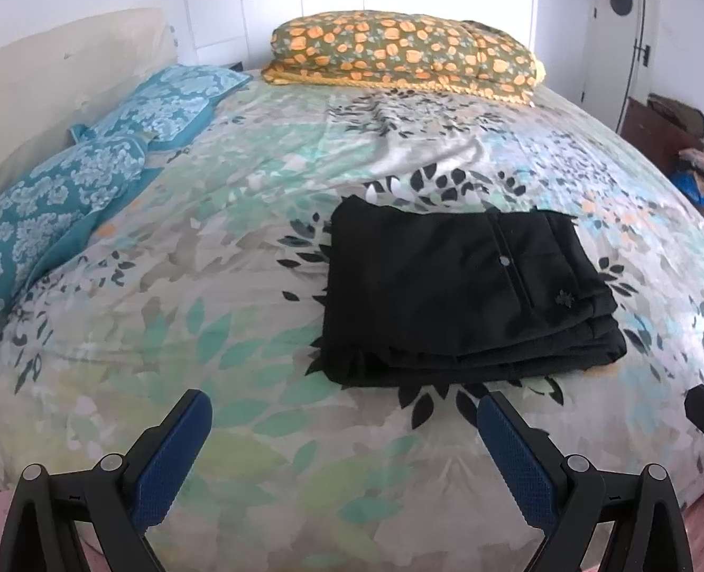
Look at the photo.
The floral bedspread at x=241, y=277 and the orange-flowered pillow at x=399, y=56: how much farther off is the second one in meters? Return JSON. -> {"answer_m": 0.463}
The point at x=277, y=351 and the point at x=281, y=185: how much farther off is the second one in meters? Return JSON. -> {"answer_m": 0.223}
The point at x=484, y=274 and the point at x=525, y=155: how much farther off is the second one in meters? Return JSON. -> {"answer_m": 0.290}
The point at x=229, y=544 and the point at x=217, y=48: how much farther off is the second one in meters? Return JSON. -> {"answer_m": 1.503}
What distance separates the point at x=539, y=354 from the camera in meters? Return JSON. -> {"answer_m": 0.247}
